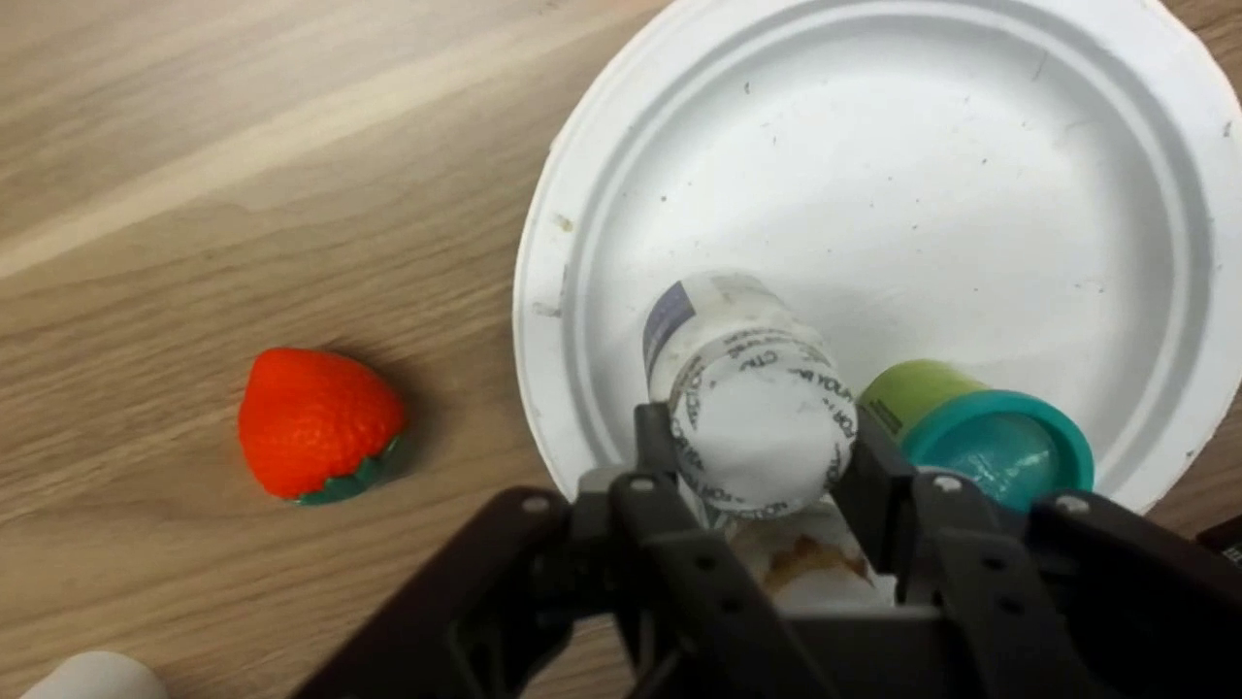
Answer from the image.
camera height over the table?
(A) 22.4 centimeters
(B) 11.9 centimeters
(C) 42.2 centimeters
(A) 22.4 centimeters
